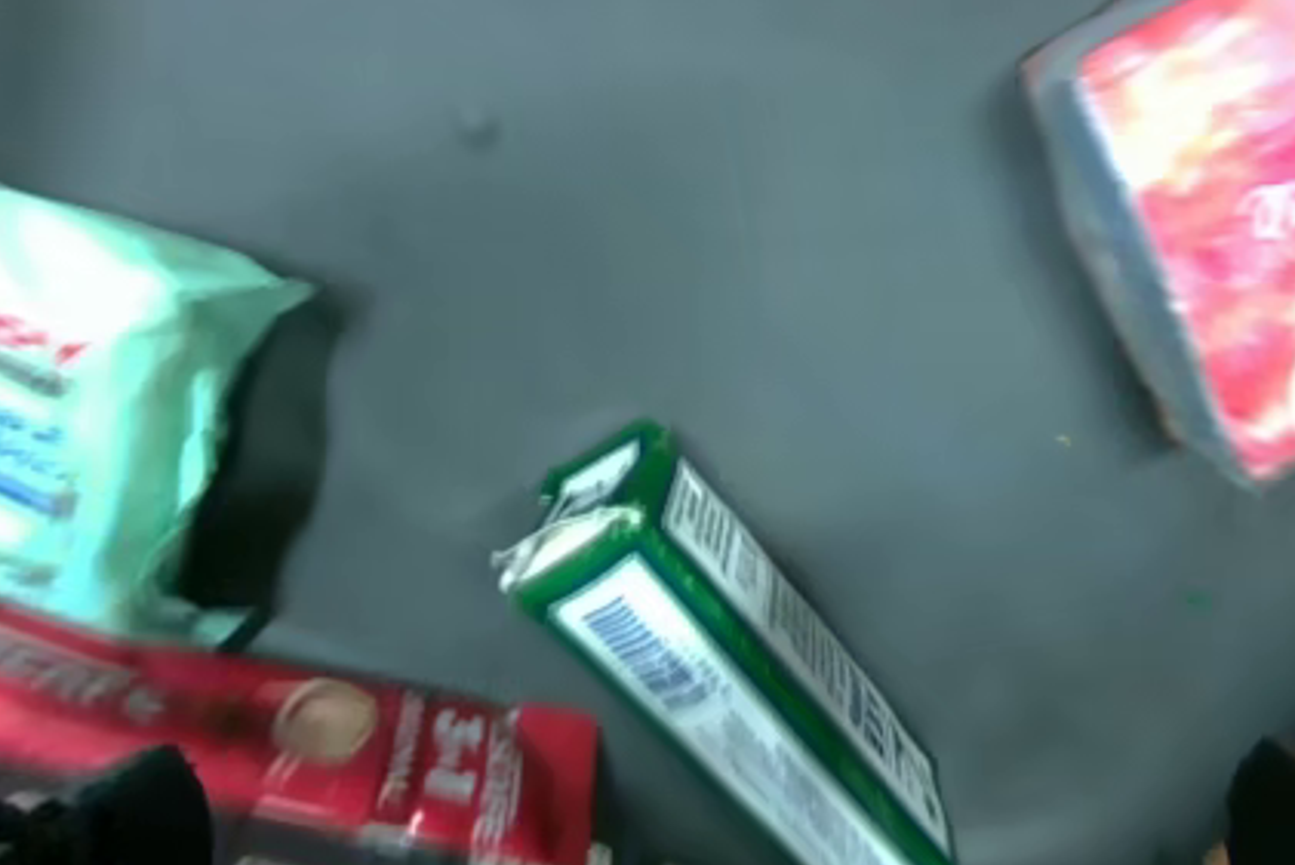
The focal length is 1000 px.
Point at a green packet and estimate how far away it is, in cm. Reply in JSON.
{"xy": [641, 571], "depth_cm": 14.6}
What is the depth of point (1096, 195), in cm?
14.2
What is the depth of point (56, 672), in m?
0.155
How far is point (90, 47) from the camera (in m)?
0.150
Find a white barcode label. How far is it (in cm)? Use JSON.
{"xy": [709, 534], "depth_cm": 16.3}
